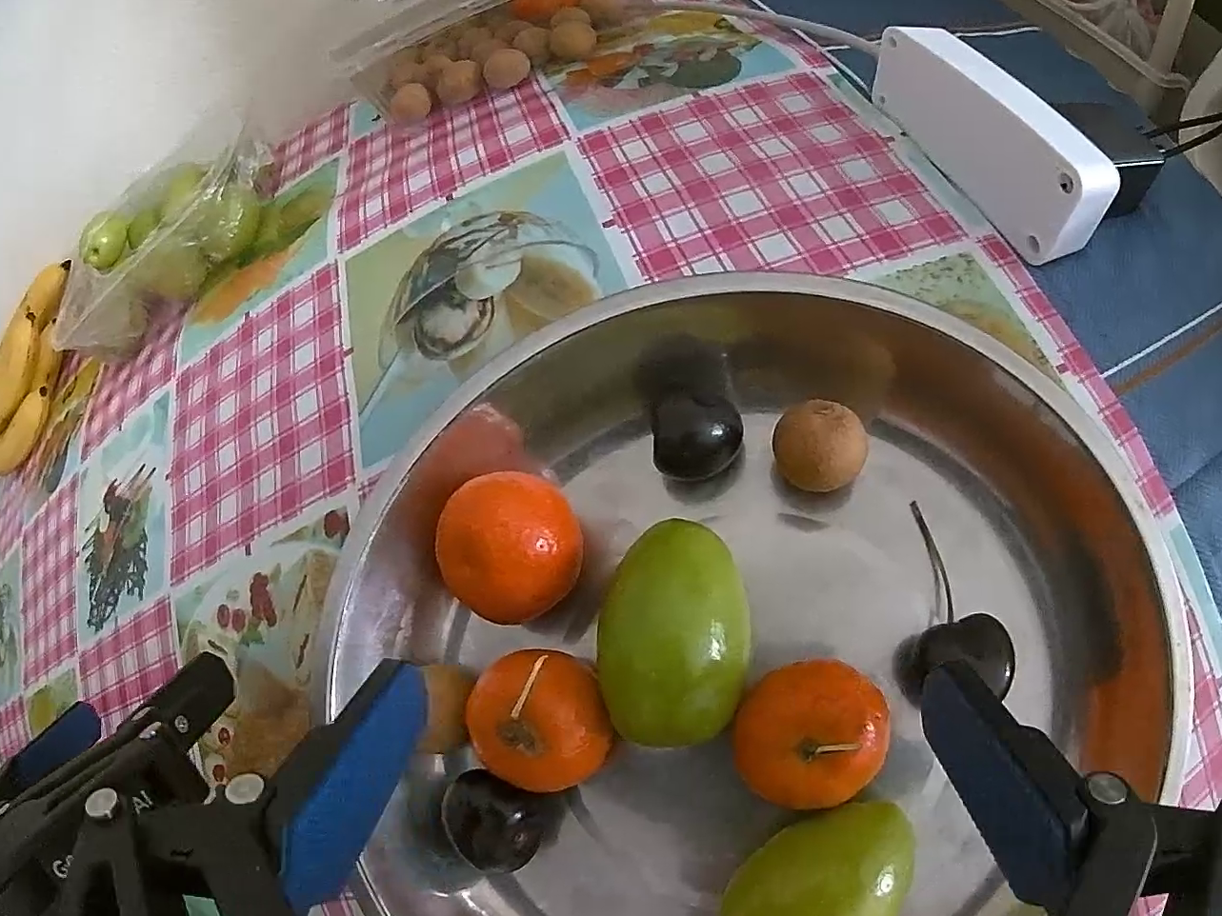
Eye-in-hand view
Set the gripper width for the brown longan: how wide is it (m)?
0.026 m
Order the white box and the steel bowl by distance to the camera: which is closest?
The steel bowl
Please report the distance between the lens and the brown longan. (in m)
0.145 m
